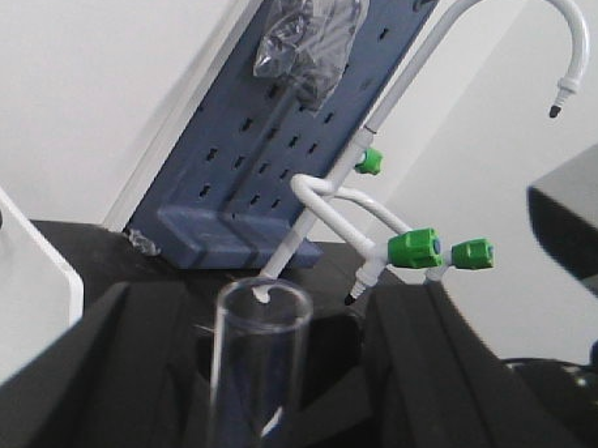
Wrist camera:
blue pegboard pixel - (x=277, y=154)
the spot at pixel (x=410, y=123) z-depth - 131.0 centimetres
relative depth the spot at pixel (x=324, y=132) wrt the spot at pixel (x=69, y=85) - 39.9 centimetres
